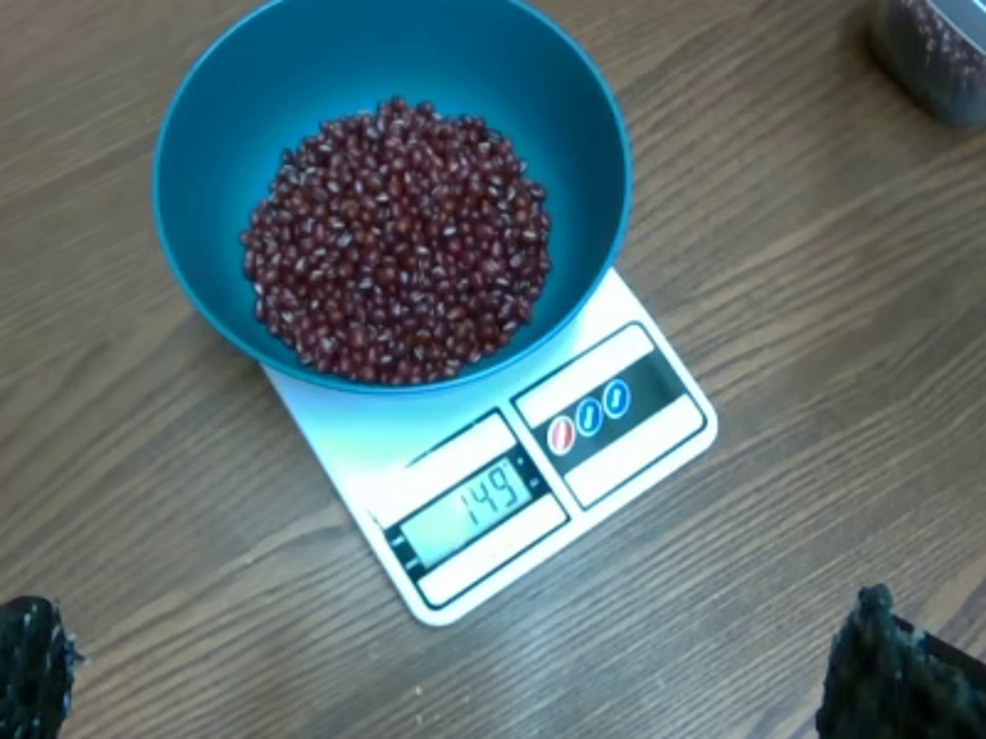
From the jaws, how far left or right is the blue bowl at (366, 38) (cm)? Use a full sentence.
Measured sideways from the fingers, the position of the blue bowl at (366, 38) is 3.9 cm left.
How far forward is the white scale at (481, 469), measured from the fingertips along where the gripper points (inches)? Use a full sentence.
The axial distance from the jaws to the white scale at (481, 469) is 8.2 in.
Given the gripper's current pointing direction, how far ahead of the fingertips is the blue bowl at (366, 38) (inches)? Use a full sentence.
Only counting the approach direction, the blue bowl at (366, 38) is forward of the fingertip plane by 11.1 in.
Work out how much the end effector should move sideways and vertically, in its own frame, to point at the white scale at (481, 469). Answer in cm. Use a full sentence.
To line the gripper up with the white scale at (481, 469) in its own frame, it should move 0.9 cm right and 11.3 cm down.
